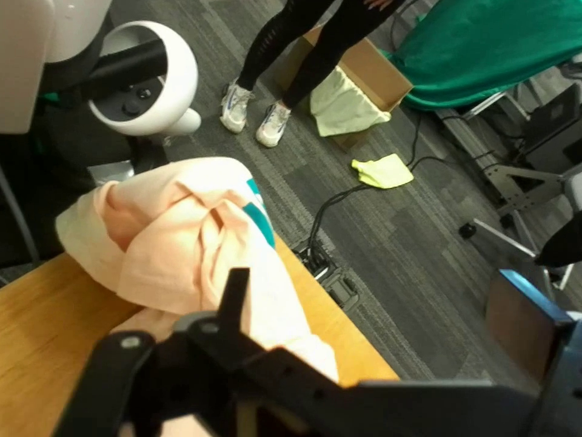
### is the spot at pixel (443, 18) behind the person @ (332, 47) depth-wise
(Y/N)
Y.

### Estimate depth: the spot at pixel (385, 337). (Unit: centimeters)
159.7 centimeters.

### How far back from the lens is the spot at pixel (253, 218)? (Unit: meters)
0.311 meters.

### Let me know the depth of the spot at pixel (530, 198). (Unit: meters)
2.213 meters.

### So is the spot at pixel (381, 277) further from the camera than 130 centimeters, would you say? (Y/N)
Y.

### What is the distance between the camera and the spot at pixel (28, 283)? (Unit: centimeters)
30.3 centimeters.

